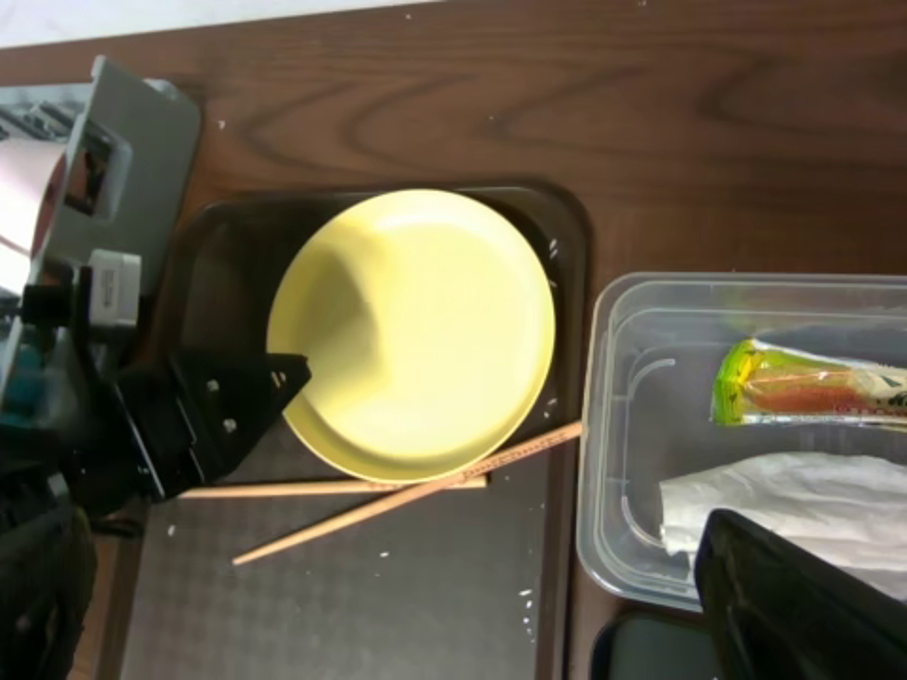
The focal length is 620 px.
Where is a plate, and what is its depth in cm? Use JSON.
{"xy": [412, 308], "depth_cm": 39.7}
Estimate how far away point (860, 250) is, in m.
0.320
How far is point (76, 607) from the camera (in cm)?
9.0
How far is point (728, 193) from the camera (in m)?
0.349
